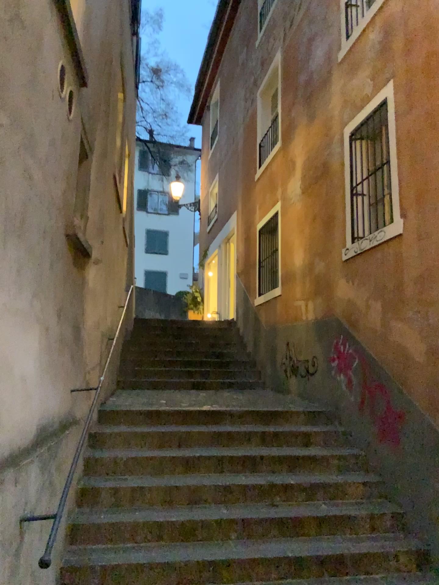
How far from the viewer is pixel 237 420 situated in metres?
4.72

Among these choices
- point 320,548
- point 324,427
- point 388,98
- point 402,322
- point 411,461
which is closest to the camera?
point 320,548

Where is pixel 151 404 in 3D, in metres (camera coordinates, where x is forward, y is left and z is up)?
(4.79, 0.67, -1.17)

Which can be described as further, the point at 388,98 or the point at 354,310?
the point at 354,310

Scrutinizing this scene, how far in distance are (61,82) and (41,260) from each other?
126 cm

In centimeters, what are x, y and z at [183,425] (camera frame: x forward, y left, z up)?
(453, 33, -130)

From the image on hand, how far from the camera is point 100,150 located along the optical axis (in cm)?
495

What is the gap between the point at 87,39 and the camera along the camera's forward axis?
3.68 metres

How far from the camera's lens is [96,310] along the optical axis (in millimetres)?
4836

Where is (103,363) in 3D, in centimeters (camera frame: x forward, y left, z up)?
(498, 119, -80)

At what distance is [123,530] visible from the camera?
343cm

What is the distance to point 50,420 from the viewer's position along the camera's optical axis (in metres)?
3.06

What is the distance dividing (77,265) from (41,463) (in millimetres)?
2221

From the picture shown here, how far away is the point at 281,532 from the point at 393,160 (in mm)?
3203

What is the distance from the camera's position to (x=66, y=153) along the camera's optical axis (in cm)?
381

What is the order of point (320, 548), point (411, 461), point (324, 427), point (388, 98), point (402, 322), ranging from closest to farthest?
point (320, 548) → point (411, 461) → point (402, 322) → point (388, 98) → point (324, 427)

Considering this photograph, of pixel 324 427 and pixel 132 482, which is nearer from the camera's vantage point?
pixel 132 482

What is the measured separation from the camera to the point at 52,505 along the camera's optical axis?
2711mm

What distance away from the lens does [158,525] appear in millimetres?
3484

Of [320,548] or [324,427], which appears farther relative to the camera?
[324,427]

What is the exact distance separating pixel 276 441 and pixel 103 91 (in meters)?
3.65

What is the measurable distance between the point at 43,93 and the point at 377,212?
3.01 meters

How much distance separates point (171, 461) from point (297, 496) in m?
1.06
